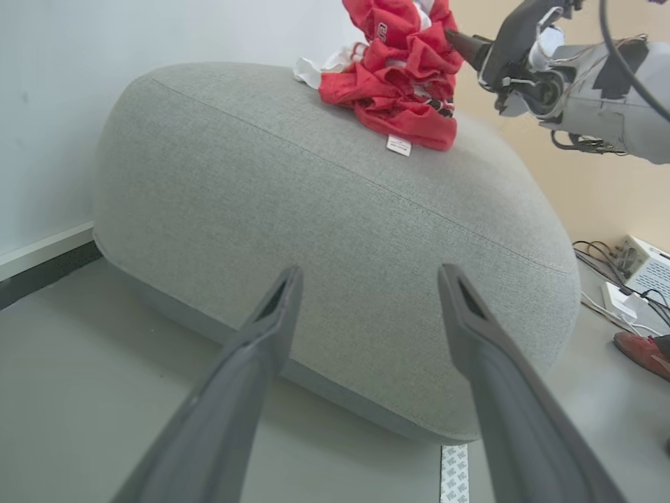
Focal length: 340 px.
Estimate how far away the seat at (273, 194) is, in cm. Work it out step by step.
Physical size ≈ 51.3 cm
Endpoints: (111, 111), (566, 344)
Apparent size = √((566 − 111)² + (344 − 111)²) = 511 px
Distance = focal length × physical size ÷ apparent size = 340 × 51.3 ÷ 511 = 34.1 cm
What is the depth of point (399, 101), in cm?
35.8
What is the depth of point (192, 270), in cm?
35.6
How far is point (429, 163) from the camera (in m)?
0.357
